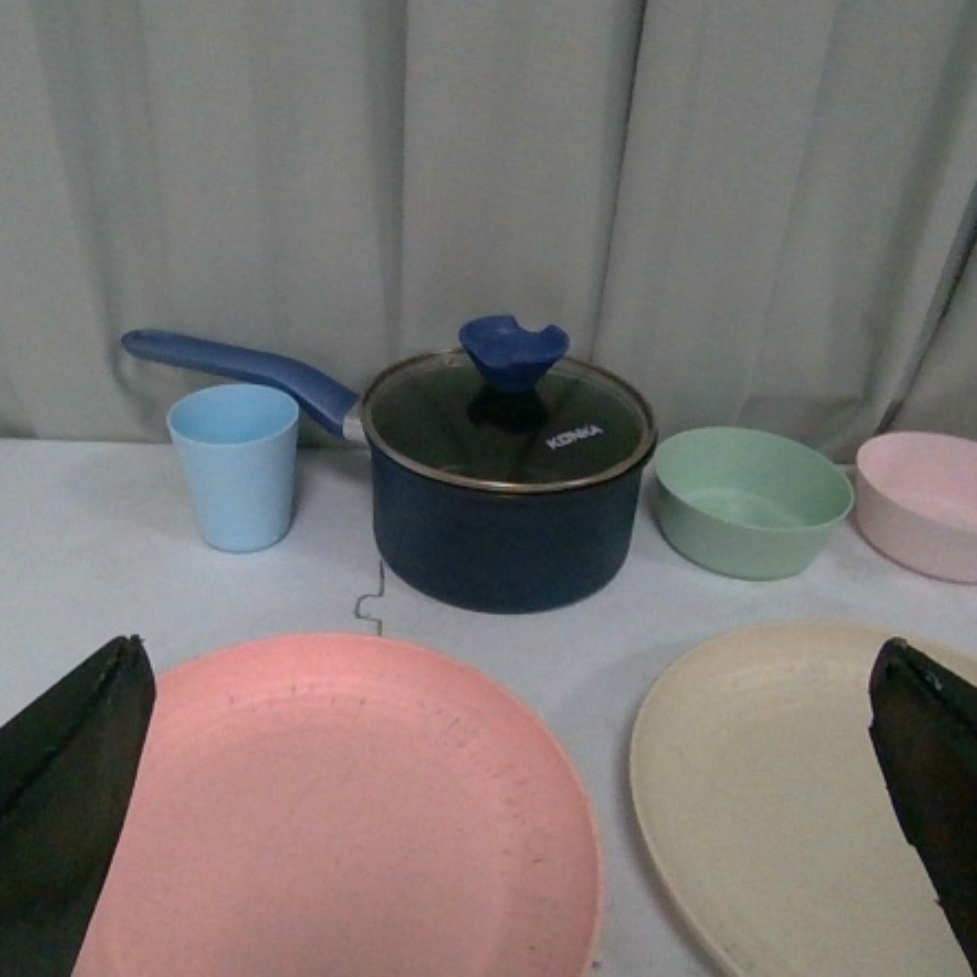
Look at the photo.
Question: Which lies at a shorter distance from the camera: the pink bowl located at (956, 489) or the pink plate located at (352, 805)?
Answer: the pink plate

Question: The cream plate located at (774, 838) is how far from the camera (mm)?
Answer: 374 mm

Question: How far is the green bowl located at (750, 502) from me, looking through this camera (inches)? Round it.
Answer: 24 in

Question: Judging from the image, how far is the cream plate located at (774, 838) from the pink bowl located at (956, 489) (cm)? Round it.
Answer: 35 cm

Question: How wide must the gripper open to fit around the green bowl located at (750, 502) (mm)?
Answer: 116 mm

